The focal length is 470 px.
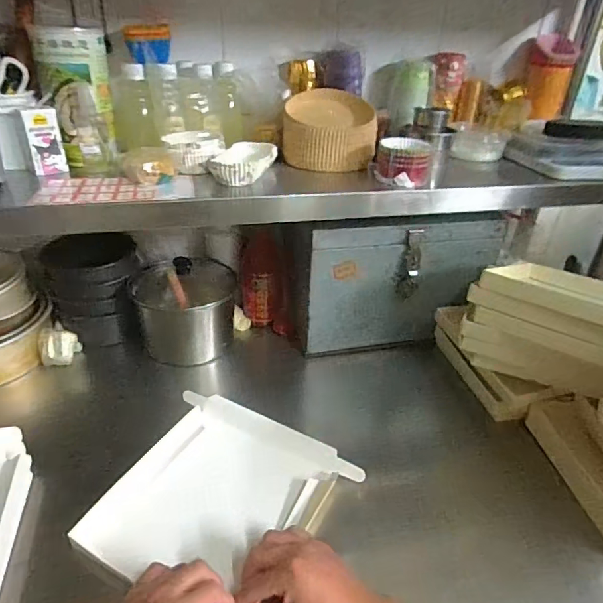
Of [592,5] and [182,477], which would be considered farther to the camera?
[592,5]

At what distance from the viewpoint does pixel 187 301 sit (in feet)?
2.874

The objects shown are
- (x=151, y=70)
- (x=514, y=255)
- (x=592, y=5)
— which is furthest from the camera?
(x=514, y=255)

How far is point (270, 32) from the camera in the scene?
2.661 feet

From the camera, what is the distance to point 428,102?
2.862 feet

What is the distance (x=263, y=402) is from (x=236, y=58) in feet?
2.068

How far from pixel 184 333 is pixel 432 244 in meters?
0.456

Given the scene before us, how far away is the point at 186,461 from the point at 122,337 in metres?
0.345

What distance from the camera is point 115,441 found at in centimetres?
83.5

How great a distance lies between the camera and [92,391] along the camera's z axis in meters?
0.833

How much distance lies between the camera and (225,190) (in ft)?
2.234

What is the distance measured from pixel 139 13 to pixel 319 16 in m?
0.291

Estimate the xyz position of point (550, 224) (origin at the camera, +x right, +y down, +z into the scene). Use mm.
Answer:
(584, -179, 1122)

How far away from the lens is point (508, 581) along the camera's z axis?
1.819 feet

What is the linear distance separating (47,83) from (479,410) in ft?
2.735

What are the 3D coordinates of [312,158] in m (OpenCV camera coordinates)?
(0.017, -0.223, 0.742)

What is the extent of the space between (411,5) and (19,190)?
2.352 ft

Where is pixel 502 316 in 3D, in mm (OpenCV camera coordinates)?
(276, 22, 649)

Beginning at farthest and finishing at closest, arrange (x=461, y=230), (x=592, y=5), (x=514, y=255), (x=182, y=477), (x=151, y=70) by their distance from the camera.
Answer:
1. (x=514, y=255)
2. (x=592, y=5)
3. (x=461, y=230)
4. (x=151, y=70)
5. (x=182, y=477)

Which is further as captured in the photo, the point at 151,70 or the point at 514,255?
the point at 514,255

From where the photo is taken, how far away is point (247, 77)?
785mm

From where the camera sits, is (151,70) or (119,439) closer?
(151,70)

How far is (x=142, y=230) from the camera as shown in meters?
0.904
